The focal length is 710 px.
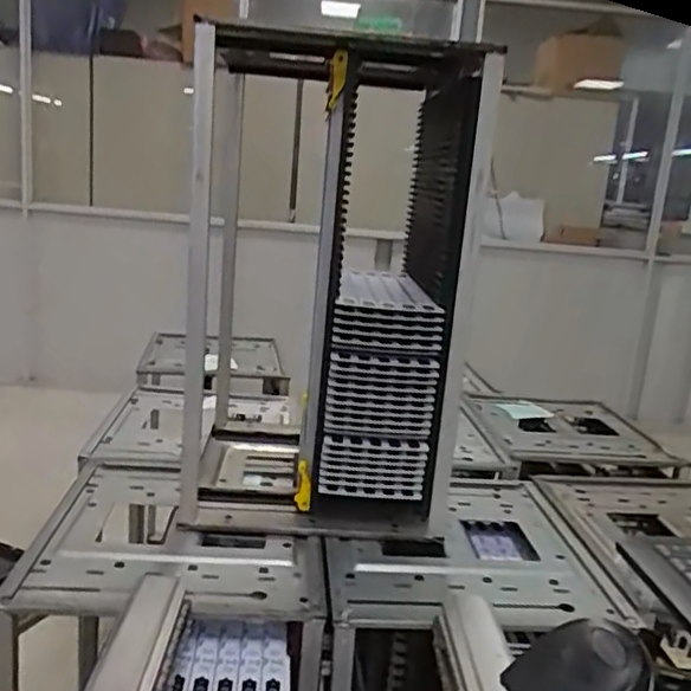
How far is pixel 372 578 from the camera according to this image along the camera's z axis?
783 mm

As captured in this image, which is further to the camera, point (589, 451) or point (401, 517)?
point (589, 451)

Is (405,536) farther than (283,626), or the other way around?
(405,536)

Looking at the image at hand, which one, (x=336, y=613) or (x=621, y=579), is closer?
(x=336, y=613)

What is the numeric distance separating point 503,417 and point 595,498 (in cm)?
34.7

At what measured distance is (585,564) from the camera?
2.727ft

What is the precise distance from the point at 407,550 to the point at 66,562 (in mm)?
379

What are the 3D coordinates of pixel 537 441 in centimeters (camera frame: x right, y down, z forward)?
(34.1, 17.1, 125.5)

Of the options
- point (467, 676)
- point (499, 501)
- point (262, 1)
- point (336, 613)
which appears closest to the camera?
point (467, 676)

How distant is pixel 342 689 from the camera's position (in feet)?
2.334

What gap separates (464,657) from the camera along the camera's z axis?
0.593m

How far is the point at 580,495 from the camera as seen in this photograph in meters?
1.040

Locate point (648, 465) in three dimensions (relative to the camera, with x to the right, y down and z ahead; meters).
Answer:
(0.521, 0.206, 1.216)

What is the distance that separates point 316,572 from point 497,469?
450 millimetres

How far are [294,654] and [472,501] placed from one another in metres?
0.377

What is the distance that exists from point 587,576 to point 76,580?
1.816ft

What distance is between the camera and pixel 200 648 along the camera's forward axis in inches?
27.67

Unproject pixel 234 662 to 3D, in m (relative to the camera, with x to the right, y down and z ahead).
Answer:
(-0.108, 0.310, 0.695)

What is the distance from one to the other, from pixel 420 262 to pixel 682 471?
1.915 ft

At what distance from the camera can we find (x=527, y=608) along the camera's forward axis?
74.4 centimetres

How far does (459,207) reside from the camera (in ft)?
2.661

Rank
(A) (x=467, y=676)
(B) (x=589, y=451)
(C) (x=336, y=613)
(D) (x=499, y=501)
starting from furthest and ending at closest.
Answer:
(B) (x=589, y=451) > (D) (x=499, y=501) > (C) (x=336, y=613) > (A) (x=467, y=676)

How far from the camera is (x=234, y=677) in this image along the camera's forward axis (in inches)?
26.52
